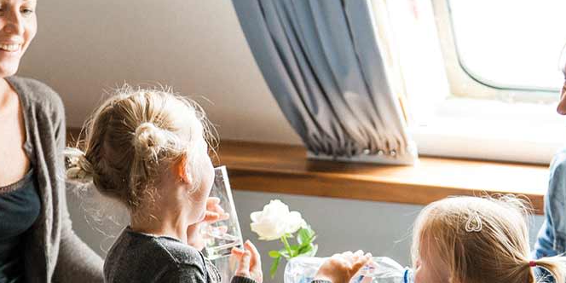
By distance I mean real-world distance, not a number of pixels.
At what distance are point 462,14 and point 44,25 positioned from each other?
1.23 metres

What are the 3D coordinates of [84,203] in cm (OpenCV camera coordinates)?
(-55, 17, 312)

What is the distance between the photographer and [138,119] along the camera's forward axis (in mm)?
1746

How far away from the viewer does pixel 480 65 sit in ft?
10.8

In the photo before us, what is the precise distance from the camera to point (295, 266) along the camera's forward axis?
7.22ft

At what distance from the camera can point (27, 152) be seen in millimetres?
2448

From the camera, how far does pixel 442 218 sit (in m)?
1.75

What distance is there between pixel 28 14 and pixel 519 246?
1232 mm

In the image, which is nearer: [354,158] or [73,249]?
[73,249]

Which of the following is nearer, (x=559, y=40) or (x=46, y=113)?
(x=46, y=113)

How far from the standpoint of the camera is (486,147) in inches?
121

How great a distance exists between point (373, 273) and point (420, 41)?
1.18m

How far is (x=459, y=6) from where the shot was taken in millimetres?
3242

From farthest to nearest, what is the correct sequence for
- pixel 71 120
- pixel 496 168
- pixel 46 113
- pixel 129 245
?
pixel 71 120
pixel 496 168
pixel 46 113
pixel 129 245

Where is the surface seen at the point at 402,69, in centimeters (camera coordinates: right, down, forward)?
(32, -19, 297)

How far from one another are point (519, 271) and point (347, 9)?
3.81 feet

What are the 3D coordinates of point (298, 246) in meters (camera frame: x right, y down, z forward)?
(0.03, 0.22, 2.29)

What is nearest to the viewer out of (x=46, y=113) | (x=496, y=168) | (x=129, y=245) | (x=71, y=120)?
(x=129, y=245)

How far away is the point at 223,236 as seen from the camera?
1964 millimetres

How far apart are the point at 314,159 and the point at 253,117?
0.27 m

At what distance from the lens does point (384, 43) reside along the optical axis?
9.35 ft

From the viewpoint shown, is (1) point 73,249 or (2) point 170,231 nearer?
(2) point 170,231

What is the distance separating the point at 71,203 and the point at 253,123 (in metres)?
0.59
